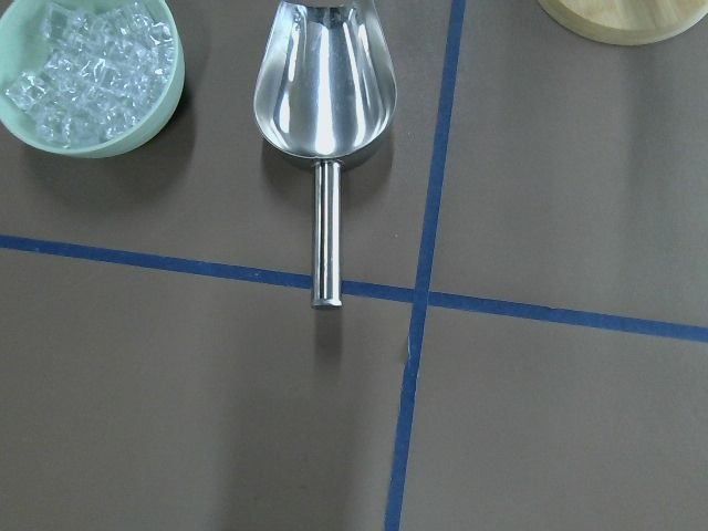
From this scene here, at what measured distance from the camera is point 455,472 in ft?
1.118

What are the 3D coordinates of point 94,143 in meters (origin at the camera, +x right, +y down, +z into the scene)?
(-0.178, -0.083, 0.350)

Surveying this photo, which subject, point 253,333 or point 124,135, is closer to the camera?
point 124,135

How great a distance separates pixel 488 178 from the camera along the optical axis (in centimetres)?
36.8

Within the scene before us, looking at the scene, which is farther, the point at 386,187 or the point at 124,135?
the point at 386,187

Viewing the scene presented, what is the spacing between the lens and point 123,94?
14.09 inches

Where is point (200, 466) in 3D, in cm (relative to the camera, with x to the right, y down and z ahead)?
(-10.7, 14.0, 35.3)

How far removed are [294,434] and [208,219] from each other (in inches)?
6.55

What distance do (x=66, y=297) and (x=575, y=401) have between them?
0.368 metres

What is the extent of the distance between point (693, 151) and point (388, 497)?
32.1 centimetres

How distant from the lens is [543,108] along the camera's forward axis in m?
0.373

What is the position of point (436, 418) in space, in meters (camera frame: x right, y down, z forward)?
(0.055, 0.105, 0.347)

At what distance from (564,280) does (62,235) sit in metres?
0.368

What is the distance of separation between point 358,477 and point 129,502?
0.159 metres

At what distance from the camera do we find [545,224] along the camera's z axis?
1.184 feet

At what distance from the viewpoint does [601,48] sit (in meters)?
0.377

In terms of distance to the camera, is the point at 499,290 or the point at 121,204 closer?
the point at 499,290

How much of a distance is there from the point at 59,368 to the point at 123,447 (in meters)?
0.075

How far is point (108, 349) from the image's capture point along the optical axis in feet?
1.210

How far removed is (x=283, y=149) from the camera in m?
0.336

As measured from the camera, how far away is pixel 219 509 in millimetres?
348
